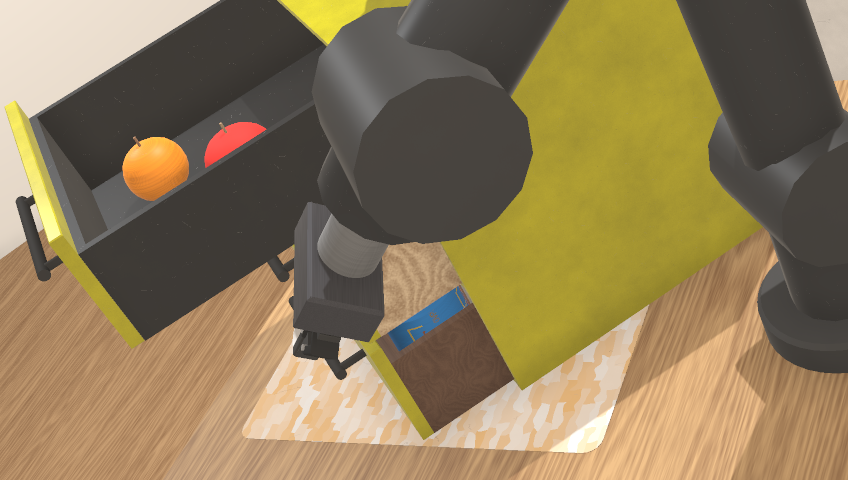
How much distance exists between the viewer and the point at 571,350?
3.820 ft

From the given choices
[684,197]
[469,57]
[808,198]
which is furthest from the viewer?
[684,197]

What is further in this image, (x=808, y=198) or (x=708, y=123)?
(x=708, y=123)

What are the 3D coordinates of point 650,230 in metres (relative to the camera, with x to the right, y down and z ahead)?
(0.206, -0.009, 1.139)

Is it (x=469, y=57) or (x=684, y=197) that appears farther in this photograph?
(x=684, y=197)

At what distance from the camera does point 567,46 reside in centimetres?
102.1

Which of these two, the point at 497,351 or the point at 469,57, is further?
the point at 497,351

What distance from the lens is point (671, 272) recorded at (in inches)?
46.11

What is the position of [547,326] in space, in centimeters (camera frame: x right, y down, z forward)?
(11.2, 7.9, 114.0)

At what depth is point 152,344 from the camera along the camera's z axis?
10.340 feet

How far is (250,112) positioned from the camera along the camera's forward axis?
4.000 ft

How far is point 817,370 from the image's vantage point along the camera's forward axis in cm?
102.9

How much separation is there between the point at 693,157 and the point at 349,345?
1.376ft

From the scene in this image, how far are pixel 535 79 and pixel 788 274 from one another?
26.0 cm

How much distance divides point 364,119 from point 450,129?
49mm

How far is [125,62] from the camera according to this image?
47.03 inches

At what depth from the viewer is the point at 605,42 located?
3.390ft

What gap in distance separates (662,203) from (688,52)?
14.1 centimetres

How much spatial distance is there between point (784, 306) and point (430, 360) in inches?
12.18

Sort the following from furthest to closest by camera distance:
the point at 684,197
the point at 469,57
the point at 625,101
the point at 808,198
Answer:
the point at 684,197 > the point at 625,101 > the point at 808,198 > the point at 469,57

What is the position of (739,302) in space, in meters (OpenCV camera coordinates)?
(0.285, 0.056, 1.131)

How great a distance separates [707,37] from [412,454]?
492 millimetres

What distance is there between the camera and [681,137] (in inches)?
43.59
